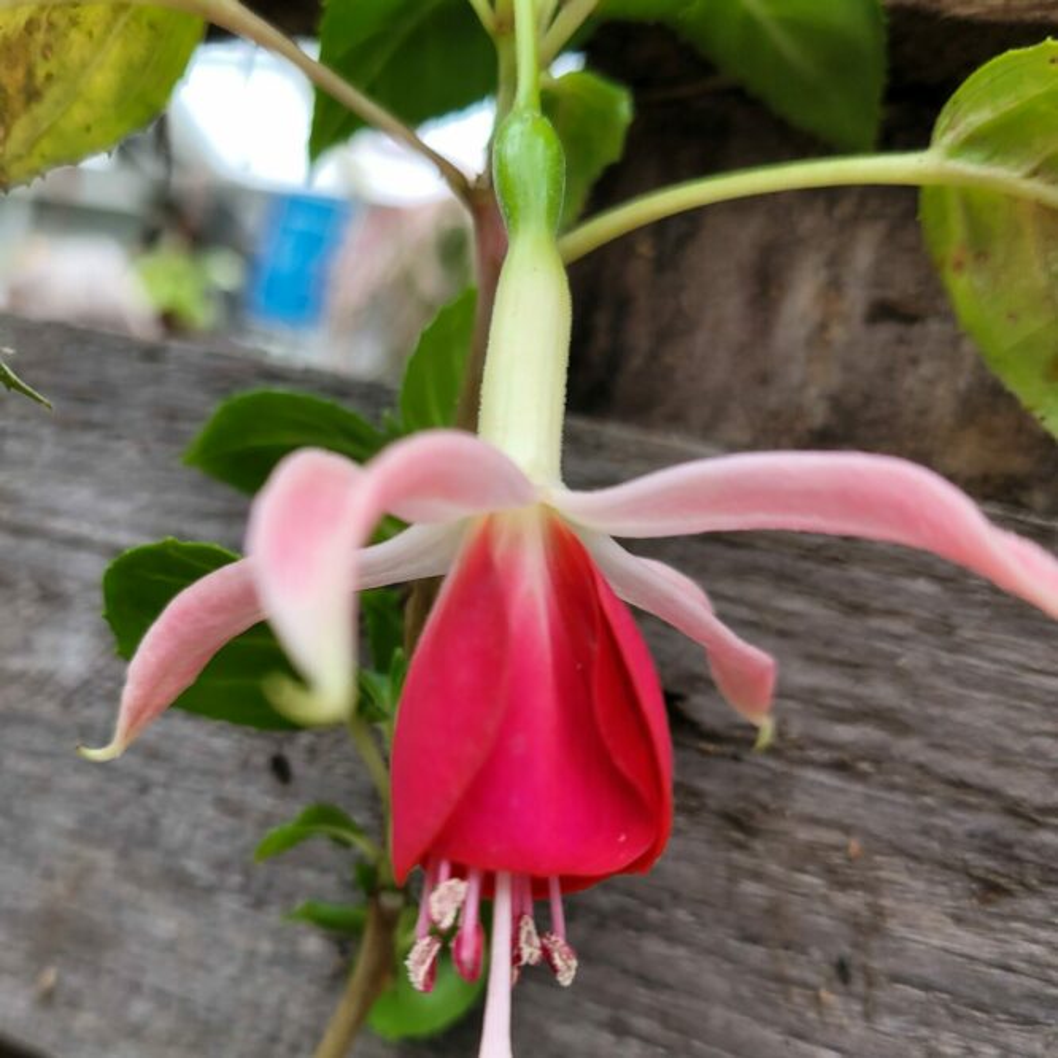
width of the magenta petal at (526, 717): 18 millimeters.
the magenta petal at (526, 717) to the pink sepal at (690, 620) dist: 21 millimeters.
